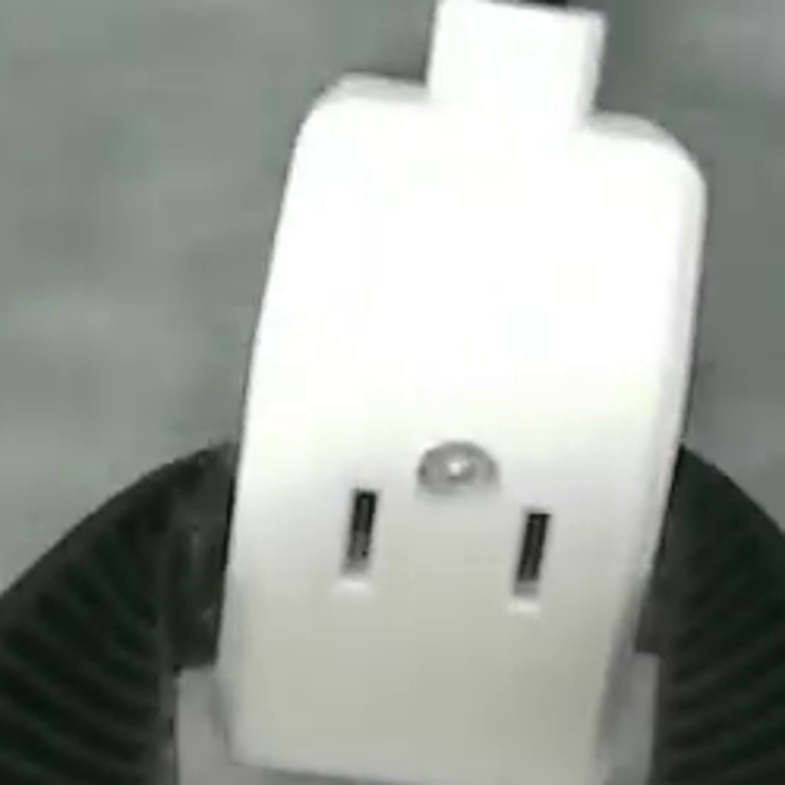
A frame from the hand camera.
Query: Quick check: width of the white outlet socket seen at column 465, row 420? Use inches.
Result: Probably around 1.3 in.
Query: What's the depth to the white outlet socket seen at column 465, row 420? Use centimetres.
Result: Looks like 10.4 cm.
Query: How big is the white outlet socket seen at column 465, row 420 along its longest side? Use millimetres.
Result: I'd put the white outlet socket seen at column 465, row 420 at 58 mm.
